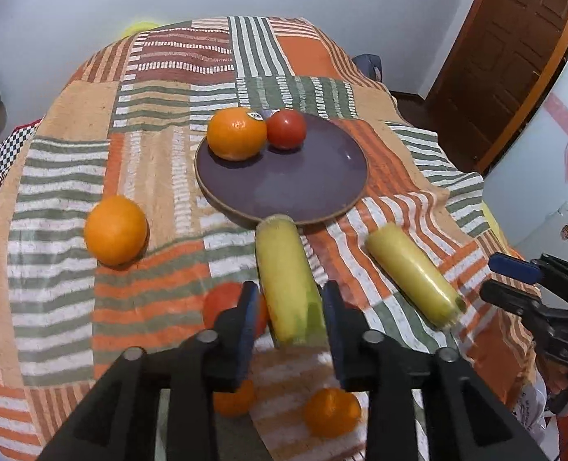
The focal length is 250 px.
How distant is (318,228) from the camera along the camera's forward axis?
0.246 metres

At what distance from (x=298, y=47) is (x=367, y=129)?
0.921ft

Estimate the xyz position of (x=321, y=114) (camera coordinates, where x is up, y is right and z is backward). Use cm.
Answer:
(20.2, 6.4, -40.3)

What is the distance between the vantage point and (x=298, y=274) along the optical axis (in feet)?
0.544

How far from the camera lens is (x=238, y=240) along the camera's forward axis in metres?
0.226

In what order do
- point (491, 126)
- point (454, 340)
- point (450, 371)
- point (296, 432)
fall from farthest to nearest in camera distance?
1. point (491, 126)
2. point (454, 340)
3. point (296, 432)
4. point (450, 371)

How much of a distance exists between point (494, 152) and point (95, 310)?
146.0 cm

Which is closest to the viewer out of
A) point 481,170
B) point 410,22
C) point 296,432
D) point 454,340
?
point 296,432

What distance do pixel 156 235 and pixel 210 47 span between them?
389mm

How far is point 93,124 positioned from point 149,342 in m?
0.299

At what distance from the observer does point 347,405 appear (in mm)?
129

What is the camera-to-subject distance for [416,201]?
10.18 inches

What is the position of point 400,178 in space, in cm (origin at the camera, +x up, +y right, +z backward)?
(6.7, 15.1, -29.9)

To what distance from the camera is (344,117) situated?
1.368 feet

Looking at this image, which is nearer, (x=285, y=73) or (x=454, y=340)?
(x=454, y=340)

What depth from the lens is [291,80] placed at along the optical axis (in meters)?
0.393

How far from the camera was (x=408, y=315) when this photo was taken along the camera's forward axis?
19.5 centimetres

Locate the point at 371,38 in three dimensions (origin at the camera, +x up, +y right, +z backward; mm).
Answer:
(1239, 556, -1214)

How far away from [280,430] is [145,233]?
0.199 m

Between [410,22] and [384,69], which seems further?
[384,69]

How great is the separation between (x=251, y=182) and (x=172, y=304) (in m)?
0.148

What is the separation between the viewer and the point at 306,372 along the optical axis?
0.163 meters

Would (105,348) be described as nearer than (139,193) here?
Yes
